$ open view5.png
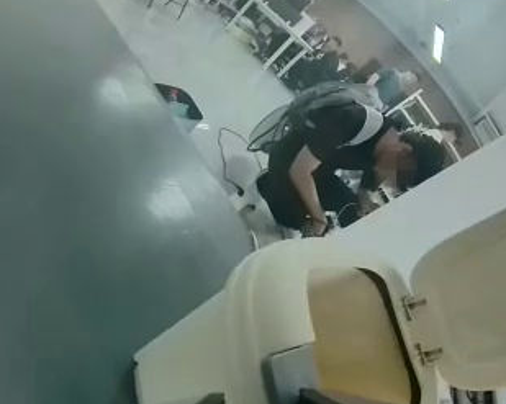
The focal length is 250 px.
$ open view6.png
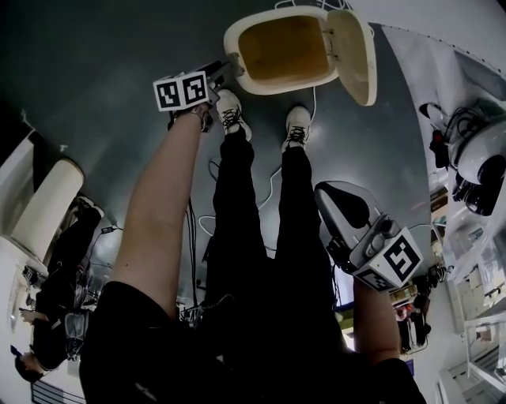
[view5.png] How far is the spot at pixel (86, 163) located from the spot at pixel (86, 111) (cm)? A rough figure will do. 20 cm
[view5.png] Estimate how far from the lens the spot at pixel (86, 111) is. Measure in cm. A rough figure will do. 65 cm
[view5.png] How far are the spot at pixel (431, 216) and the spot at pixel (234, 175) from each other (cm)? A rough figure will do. 117 cm
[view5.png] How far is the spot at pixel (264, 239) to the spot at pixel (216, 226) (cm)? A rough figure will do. 69 cm
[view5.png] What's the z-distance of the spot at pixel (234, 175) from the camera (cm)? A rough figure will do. 151 cm
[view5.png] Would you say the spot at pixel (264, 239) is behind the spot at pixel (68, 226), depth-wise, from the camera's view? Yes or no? yes
